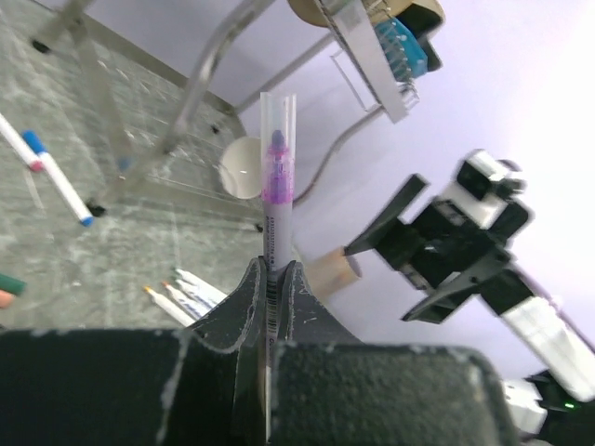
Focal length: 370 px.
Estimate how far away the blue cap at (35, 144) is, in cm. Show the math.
True size ≈ 2.9 cm
Edge pixels: (25, 131), (42, 153)
Size in the image = √((42 - 25)² + (153 - 131)²) = 28 px
Depth = focal length × true size / size in the image = 370 × 2.9 / 28 = 38.3 cm
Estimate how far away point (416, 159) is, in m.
0.83
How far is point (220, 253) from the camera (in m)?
0.61
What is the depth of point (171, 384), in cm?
3.4
